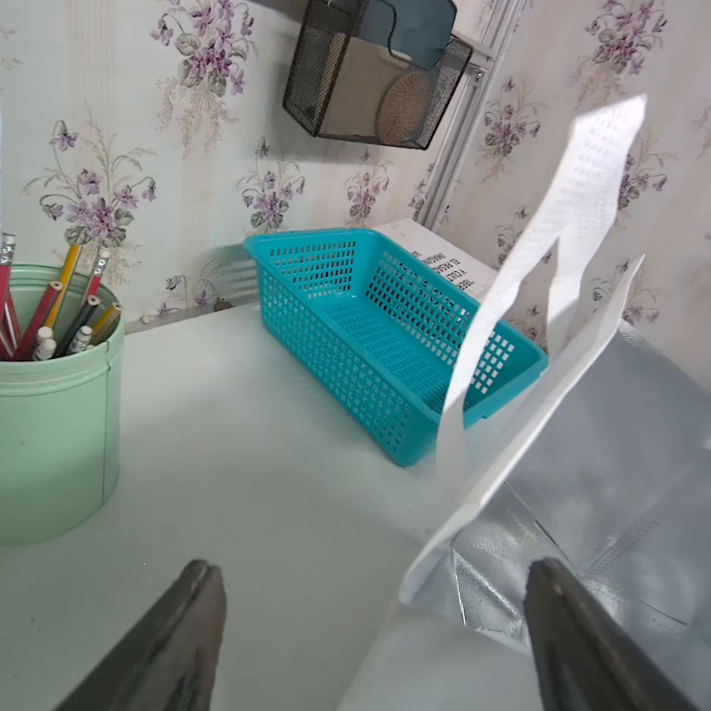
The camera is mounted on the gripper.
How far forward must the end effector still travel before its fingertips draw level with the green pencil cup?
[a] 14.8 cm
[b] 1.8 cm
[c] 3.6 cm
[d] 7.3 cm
a
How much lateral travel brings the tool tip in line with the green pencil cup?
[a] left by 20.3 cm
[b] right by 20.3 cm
a
